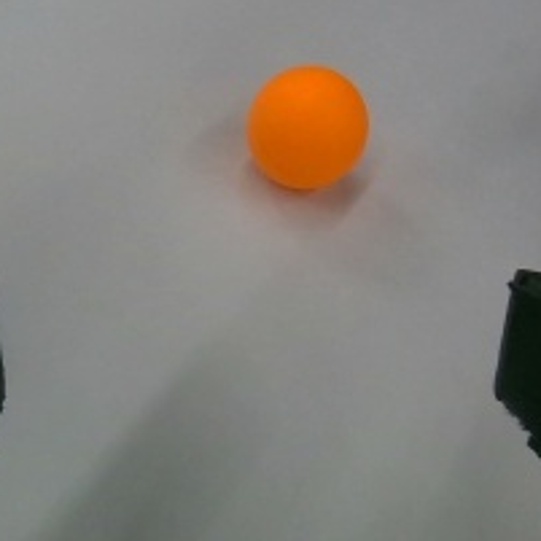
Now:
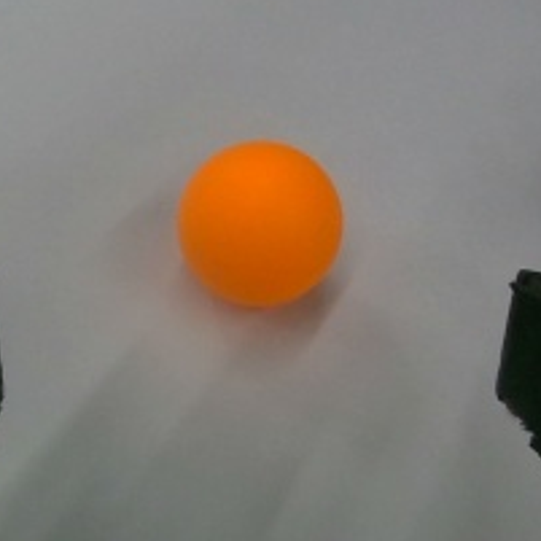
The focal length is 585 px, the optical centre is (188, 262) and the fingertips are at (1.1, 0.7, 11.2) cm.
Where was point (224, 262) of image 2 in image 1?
[281, 157]
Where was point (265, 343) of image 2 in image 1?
[309, 218]
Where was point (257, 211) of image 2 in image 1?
[306, 114]
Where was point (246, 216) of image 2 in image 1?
[298, 118]
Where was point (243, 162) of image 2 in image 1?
[296, 82]
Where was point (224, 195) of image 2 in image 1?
[283, 104]
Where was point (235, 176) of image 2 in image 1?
[291, 90]
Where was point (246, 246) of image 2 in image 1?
[298, 139]
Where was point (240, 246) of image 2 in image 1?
[294, 139]
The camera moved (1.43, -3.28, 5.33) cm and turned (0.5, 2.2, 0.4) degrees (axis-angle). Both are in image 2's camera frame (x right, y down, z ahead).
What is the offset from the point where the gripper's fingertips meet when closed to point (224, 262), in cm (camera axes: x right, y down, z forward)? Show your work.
In image 1: (281, 157)
Lens distortion: small
With the camera's turn undone = (281, 157) rotated by (-0.5, -2.2, -0.4) degrees = (257, 162)
Parallax in y = 162 - 262 = -100 px
Pixels from centre = 162 - 262 = -100 px
Depth = (focal length · move down - pixels from centre · move ahead) / parallax = (585 · (-3.28) - (-100) · 5.33) / (-100) = (-1918.8 - (-533)) / (-100) = -1385.8 / (-100) = 13.9 cm
Right of the camera = (x - centre x) · depth / focal length = (224 - 188) · 13.9 / 585 = 0.9 cm
Down from the camera = (y - centre y) · depth / focal length = (262 - 262) · 13.9 / 585 = 0.0 cm
From the fingertips = (right, down, depth) - fingertips = (0.9, 0.0, 13.9) - (1.1, 0.7, 11.2) = (-0.2, -0.7, 2.7) cm
If I closed now, would that point be between the fingertips? no
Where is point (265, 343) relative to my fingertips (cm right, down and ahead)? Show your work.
In image 1: (309, 218)
Lens distortion: small
With the camera's turn undone = (309, 218) rotated by (-0.5, -2.2, -0.4) degrees = (285, 223)
Parallax in y = 223 - 343 = -120 px
Pixels from centre = 223 - 262 = -39 px
Depth = (focal length · move down - pixels from centre · move ahead) / parallax = (585 · (-3.28) - (-39) · 5.33) / (-120) = (-1918.8 - (-207.87)) / (-120) = -1710.93 / (-120) = 14.3 cm
Right of the camera = (x - centre x) · depth / focal length = (265 - 188) · 14.3 / 585 = 1.9 cm
Down from the camera = (y - centre y) · depth / focal length = (343 - 262) · 14.3 / 585 = 2.0 cm
From the fingertips = (right, down, depth) - fingertips = (1.9, 2.0, 14.3) - (1.1, 0.7, 11.2) = (0.8, 1.3, 3.1) cm
If I closed now, would that point be between the fingertips? no
